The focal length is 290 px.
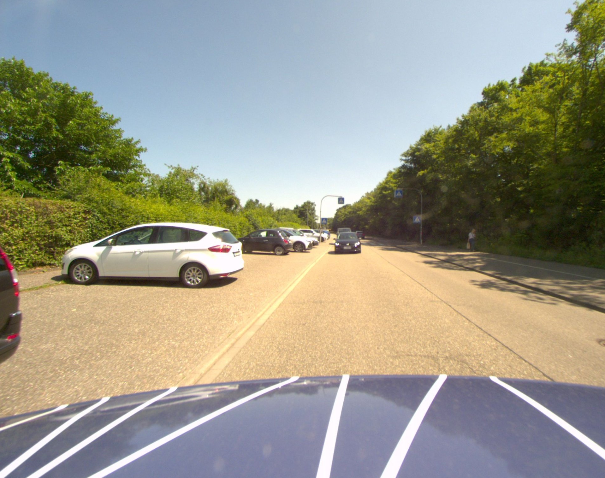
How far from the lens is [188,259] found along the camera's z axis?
7548 mm

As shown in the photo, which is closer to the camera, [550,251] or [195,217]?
[550,251]

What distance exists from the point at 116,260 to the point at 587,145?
65.1 feet

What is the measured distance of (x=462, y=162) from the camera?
24845 mm

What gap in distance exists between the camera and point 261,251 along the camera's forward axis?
17.1m

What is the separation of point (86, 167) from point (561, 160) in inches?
1086

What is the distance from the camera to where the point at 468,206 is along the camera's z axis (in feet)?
75.3

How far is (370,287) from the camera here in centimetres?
805

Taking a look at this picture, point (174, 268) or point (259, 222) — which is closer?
point (174, 268)

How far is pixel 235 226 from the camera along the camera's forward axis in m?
22.2

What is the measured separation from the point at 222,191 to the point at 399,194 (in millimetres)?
18168

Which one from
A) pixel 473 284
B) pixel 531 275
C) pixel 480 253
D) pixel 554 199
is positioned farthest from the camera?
pixel 480 253

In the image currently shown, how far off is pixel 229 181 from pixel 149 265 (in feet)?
73.6

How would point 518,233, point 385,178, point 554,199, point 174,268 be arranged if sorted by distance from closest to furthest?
point 174,268 → point 554,199 → point 518,233 → point 385,178

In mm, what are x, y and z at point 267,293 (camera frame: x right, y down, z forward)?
(-842, 1418, 7765)

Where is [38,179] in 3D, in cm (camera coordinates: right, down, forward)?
(-1243, -288, 1599)

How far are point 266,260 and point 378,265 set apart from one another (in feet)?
19.1

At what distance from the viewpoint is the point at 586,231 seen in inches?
458

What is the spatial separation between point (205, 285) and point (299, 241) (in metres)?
12.4

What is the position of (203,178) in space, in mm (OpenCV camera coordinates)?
(-10345, -6634, 33123)

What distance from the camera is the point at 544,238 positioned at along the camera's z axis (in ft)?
43.6

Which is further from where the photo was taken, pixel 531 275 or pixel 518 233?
pixel 518 233

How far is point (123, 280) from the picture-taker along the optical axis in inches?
306
